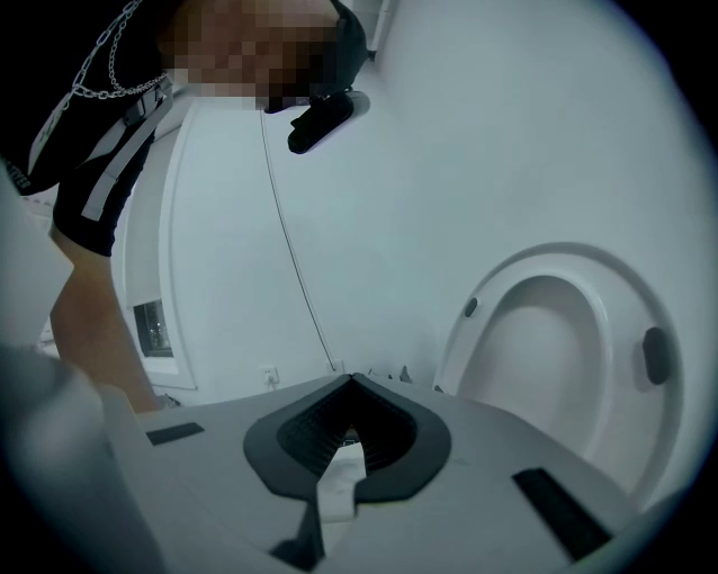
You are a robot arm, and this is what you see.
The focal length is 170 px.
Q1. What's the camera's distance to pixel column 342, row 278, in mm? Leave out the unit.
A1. 770

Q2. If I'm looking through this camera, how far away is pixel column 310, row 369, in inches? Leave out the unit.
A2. 29.6

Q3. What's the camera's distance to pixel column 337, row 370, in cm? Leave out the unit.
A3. 76.3

